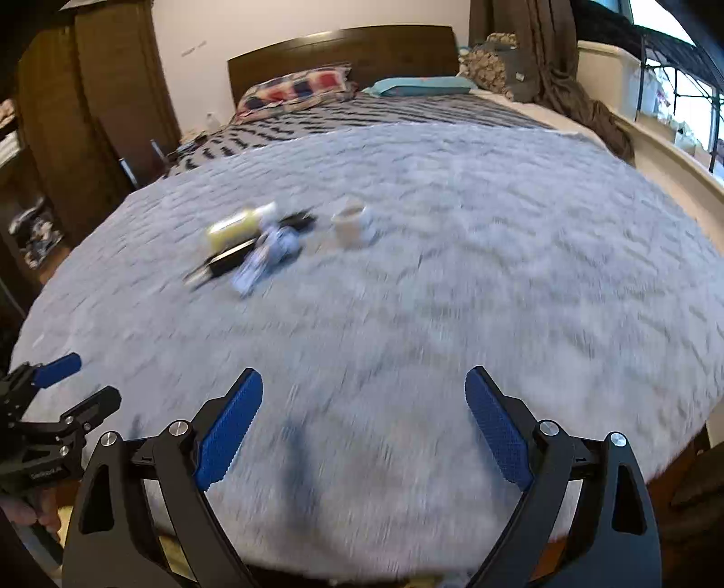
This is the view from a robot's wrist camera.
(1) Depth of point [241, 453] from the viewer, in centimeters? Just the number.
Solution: 12.5
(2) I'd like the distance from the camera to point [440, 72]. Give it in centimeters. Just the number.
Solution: 126.9
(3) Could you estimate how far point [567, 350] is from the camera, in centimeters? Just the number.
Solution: 13.4
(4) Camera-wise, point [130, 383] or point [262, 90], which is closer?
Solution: point [130, 383]
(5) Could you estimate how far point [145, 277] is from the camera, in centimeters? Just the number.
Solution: 26.7
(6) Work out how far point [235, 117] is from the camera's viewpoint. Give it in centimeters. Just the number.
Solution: 117.6
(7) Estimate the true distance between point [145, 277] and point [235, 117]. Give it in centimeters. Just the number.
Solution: 138.8
